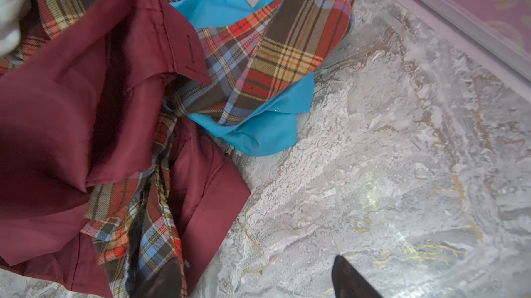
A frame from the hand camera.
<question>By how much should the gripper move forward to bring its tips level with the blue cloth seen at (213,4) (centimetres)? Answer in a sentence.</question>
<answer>The forward offset of the blue cloth seen at (213,4) from the gripper's fingertips along the tool axis is 19.5 centimetres.</answer>
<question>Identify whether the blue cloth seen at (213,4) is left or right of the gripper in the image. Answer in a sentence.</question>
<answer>The lateral correction needed for the blue cloth seen at (213,4) is to the left.</answer>
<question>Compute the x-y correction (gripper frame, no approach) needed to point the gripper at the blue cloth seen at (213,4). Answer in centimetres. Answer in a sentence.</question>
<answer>To line the gripper up with the blue cloth seen at (213,4) in its own frame, it should move 4.1 centimetres to the left and 12.7 centimetres up.</answer>
